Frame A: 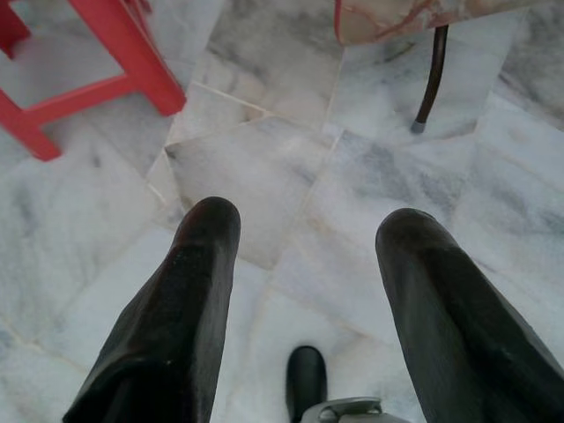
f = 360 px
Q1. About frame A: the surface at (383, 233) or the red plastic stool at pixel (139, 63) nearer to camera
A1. The surface at (383, 233).

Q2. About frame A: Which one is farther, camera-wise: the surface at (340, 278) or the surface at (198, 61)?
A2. The surface at (198, 61).

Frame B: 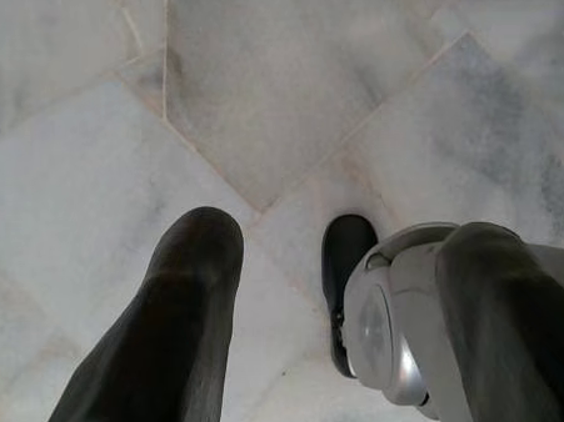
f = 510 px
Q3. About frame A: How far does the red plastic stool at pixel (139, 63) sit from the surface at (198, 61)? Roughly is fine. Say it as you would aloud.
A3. Twenty-one centimetres.

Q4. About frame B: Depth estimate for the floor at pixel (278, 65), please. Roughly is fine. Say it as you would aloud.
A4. Sixty-two centimetres.

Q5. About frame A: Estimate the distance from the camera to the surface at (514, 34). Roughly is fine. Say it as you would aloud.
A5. Eighty centimetres.

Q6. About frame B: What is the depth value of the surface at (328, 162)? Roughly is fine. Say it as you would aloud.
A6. Sixty-two centimetres.

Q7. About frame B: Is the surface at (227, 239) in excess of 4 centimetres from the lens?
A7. Yes.

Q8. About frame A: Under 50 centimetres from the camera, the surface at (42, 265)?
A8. No.

